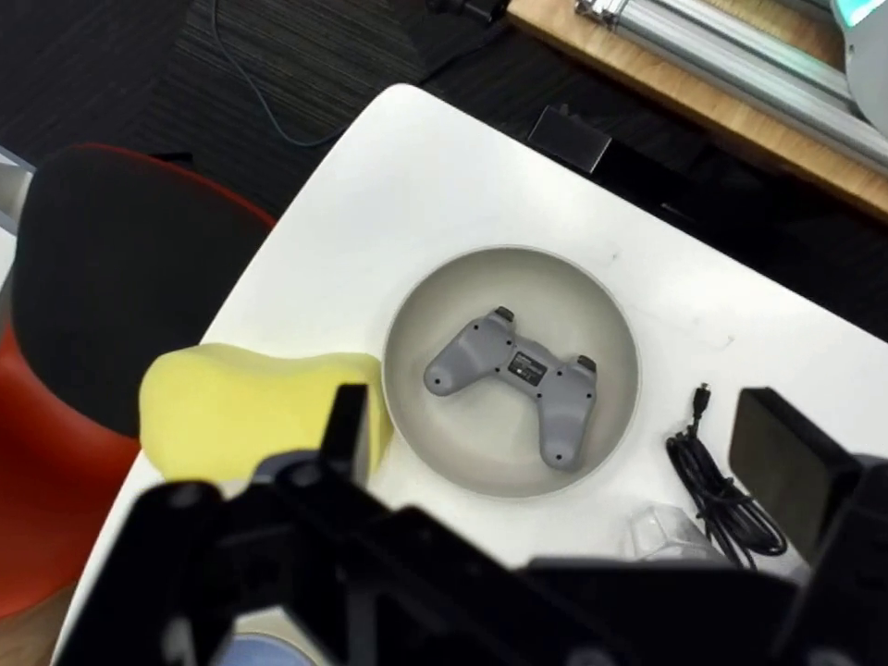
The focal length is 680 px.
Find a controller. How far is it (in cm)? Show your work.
Location: (487, 352)
Endpoints: (453, 340), (586, 423)
Apparent size = sqrt((586 - 453)^2 + (423 - 340)^2) = 157 px
Physical size ≈ 13.4 cm
Depth = focal length * physical size / apparent size = 680 * 13.4 / 157 = 58.0 cm
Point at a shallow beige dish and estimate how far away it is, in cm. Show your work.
Location: (472, 431)
Endpoints: (421, 282), (601, 462)
Apparent size = sqrt((601 - 421)^2 + (462 - 282)^2) = 255 px
Physical size ≈ 22.2 cm
Depth = focal length * physical size / apparent size = 680 * 22.2 / 255 = 59.2 cm
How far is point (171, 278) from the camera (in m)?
1.016
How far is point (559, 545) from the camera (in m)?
0.639
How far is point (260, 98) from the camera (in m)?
1.458
